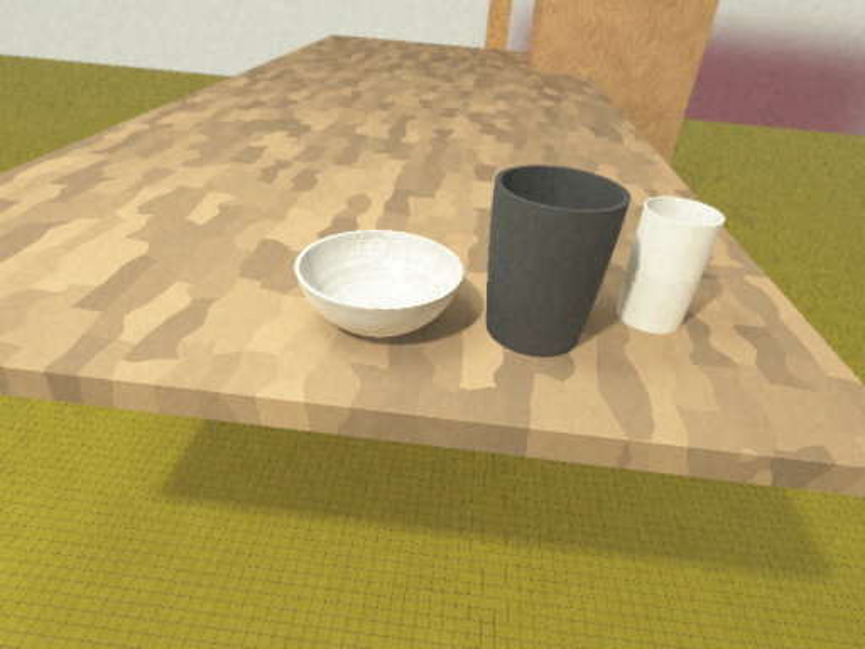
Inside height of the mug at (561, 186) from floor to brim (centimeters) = 11.8
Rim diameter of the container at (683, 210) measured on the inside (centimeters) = 5.7
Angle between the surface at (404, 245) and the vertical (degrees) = 18
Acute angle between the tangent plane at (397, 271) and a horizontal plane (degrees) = 51
